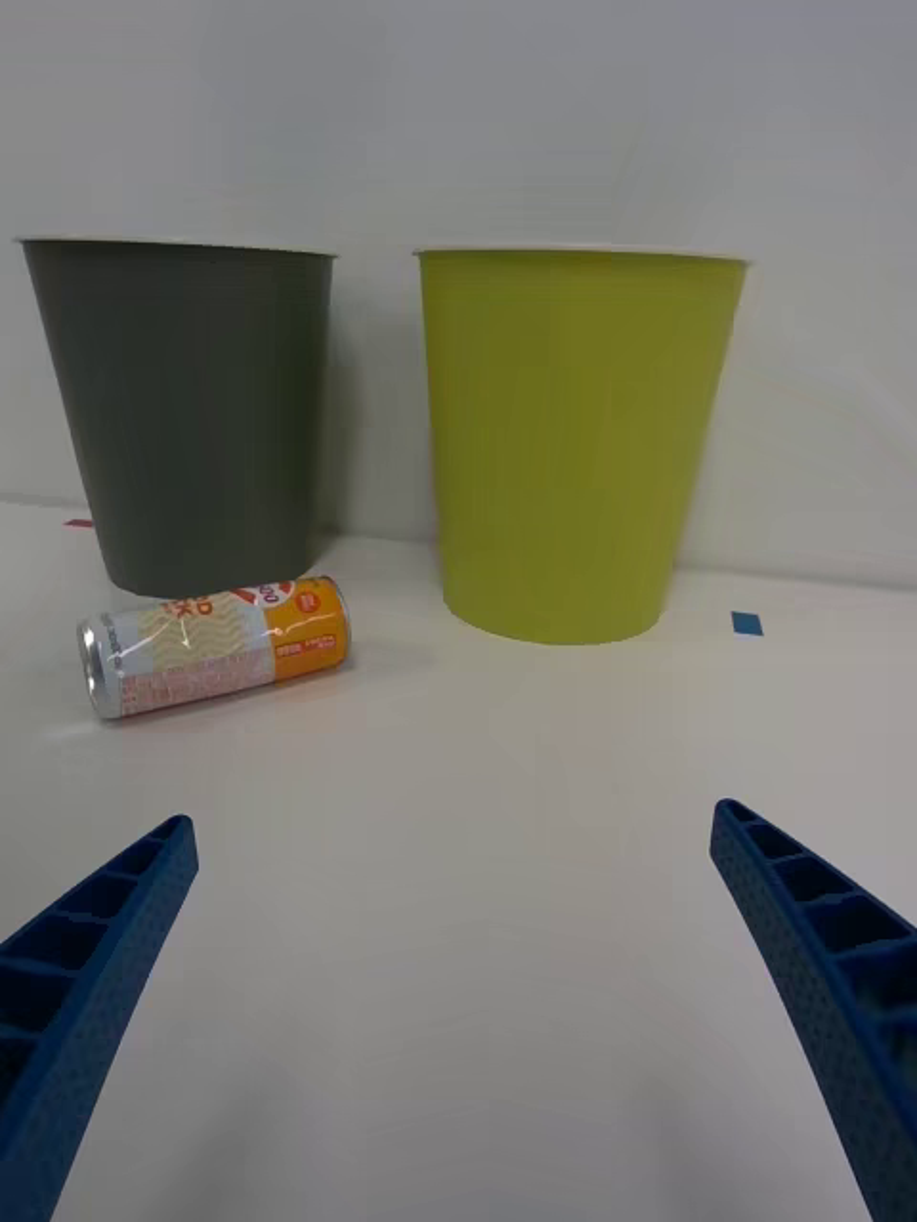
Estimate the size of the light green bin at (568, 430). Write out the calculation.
Physical size ≈ 22.9 cm
Edge pixels: (583, 249), (583, 642)
Apparent size = 642 − 249 = 393 px
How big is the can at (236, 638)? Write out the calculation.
Physical size ≈ 13.5 cm
Edge pixels: (84, 671), (347, 615)
Apparent size = √((347 − 84)² + (671 − 615)²) = 269 px
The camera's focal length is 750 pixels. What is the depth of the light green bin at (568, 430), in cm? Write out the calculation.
Depth = focal length × physical size ÷ apparent size = 750 × 22.9 ÷ 393 = 43.7 cm
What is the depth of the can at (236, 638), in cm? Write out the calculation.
Depth = focal length × physical size ÷ apparent size = 750 × 13.5 ÷ 269 = 37.6 cm
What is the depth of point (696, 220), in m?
0.522
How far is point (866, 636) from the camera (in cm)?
51.2
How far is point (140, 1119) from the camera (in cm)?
20.0
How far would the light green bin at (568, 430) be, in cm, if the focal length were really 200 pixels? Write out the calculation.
Depth = focal length × physical size ÷ apparent size = 200 × 22.9 ÷ 393 = 11.7 cm
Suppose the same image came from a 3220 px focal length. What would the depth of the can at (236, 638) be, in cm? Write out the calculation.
Depth = focal length × physical size ÷ apparent size = 3220 × 13.5 ÷ 269 = 161.6 cm
